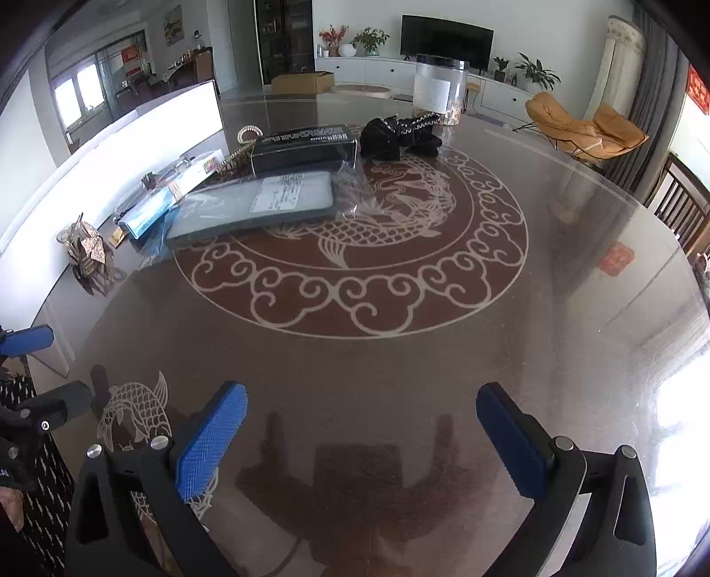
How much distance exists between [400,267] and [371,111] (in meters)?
0.371

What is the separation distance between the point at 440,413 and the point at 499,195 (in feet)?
0.758

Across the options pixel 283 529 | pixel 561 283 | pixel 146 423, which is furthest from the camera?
pixel 561 283

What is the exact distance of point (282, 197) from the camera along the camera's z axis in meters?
0.212

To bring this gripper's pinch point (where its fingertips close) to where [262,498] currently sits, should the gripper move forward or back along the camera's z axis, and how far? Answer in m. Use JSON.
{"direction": "back", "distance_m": 0.026}

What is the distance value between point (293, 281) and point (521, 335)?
0.155 m

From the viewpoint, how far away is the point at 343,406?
133mm

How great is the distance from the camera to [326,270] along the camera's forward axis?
183 mm

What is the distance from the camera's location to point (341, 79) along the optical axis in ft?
7.263

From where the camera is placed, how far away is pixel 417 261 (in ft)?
0.616

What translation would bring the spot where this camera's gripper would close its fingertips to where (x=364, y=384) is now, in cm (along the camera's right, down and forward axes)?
(0.2, 0.7, 1.1)

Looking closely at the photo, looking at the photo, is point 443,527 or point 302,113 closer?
point 443,527

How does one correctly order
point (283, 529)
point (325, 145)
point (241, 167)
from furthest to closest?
point (241, 167), point (325, 145), point (283, 529)

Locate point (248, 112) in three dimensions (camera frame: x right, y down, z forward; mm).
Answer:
(-229, -389, 423)

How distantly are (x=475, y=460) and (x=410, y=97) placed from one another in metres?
2.851

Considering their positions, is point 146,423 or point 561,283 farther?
point 561,283

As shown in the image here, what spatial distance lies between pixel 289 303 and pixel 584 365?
8.27 inches

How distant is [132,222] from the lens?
0.616 ft

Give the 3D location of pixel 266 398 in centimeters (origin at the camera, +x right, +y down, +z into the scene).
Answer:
(-5.0, 5.2, 13.4)

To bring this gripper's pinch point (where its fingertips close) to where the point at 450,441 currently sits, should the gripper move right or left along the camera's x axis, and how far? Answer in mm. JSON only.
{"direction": "right", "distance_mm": 45}

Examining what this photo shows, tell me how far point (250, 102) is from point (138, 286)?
56.1 cm

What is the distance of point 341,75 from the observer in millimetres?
2177

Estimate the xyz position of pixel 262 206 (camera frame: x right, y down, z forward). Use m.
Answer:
(-0.081, -0.080, 0.206)

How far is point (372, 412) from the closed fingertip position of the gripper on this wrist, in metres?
0.020

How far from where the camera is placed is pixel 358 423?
0.128 meters

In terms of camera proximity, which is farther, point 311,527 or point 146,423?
point 146,423

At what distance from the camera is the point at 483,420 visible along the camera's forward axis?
98 millimetres
